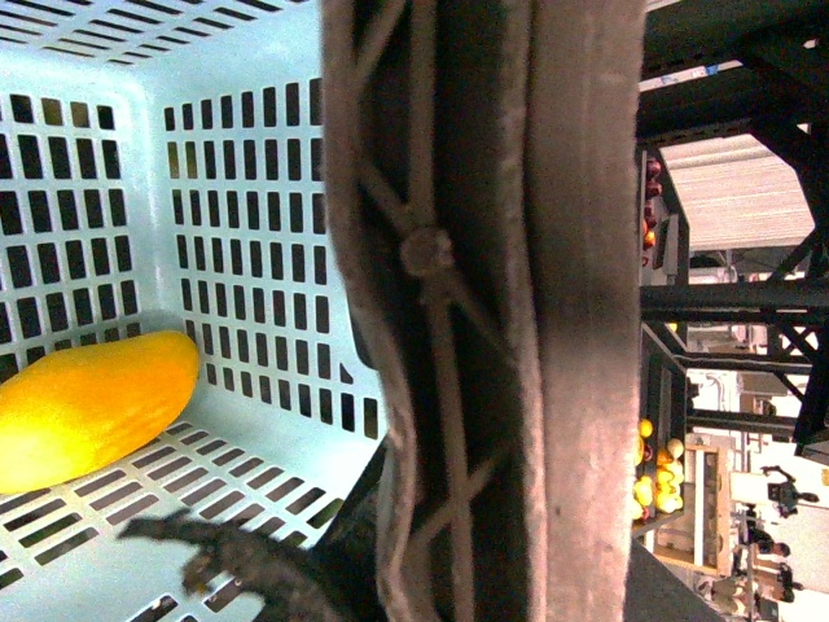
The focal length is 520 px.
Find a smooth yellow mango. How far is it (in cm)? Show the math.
Position in the image: (87, 404)
Edge pixels: (83, 346), (107, 464)
Apparent span = sqrt((107 - 83)^2 + (464 - 346)^2) = 120 px
Real span: about 6.2 cm
Distance = focal length * real span / apparent span = 520 * 6.2 / 120 = 26.9 cm
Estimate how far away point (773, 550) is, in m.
0.08
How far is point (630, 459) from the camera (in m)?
0.08
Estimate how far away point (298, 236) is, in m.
0.28
